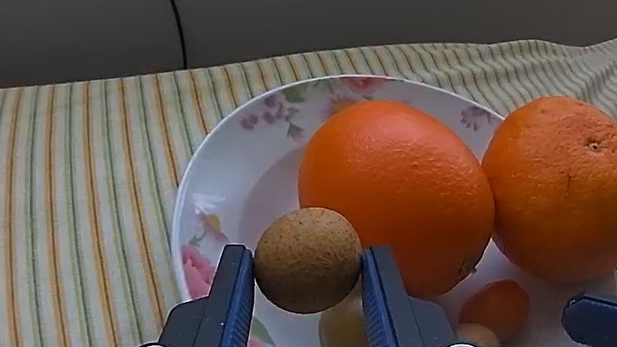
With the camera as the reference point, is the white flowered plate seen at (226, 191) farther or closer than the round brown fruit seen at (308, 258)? farther
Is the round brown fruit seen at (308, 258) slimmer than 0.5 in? no
